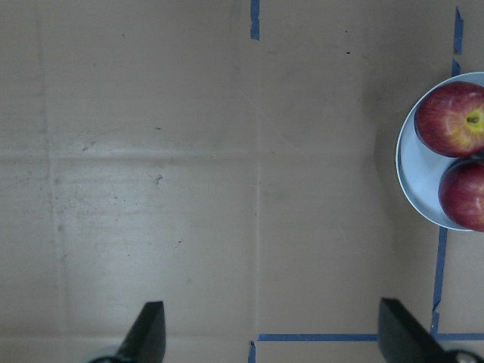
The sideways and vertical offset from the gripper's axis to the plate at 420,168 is 19.5 cm to the right and 4.8 cm up.
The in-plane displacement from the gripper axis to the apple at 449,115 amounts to 18.9 cm to the right and 10.4 cm up.
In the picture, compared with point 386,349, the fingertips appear higher.
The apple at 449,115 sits 34.5 cm from the camera.
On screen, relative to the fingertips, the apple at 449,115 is higher.
